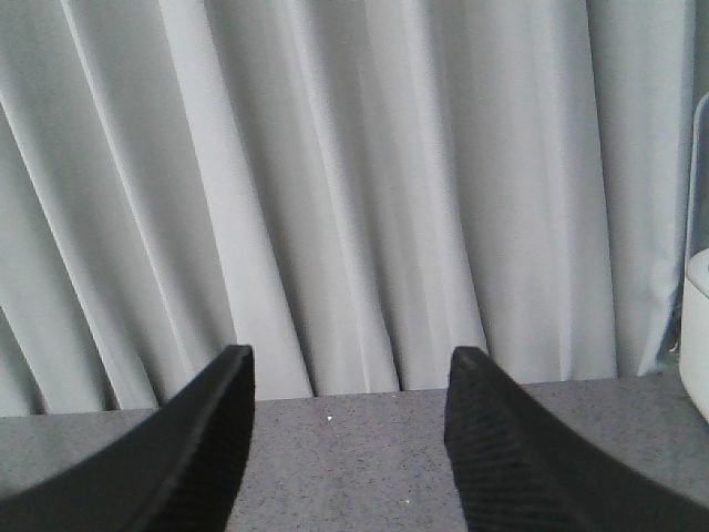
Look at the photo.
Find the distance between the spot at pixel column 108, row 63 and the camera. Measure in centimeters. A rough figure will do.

I'd say 64 centimeters.

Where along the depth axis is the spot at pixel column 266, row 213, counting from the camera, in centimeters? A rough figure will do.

Roughly 71 centimeters.

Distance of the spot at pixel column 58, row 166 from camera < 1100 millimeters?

yep

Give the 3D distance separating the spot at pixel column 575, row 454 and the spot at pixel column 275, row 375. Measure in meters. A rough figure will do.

Around 0.74 meters, point to point.

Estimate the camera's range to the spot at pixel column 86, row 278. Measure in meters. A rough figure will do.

That's 0.76 meters.

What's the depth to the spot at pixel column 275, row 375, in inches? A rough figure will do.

The camera is 31 inches from the spot at pixel column 275, row 375.

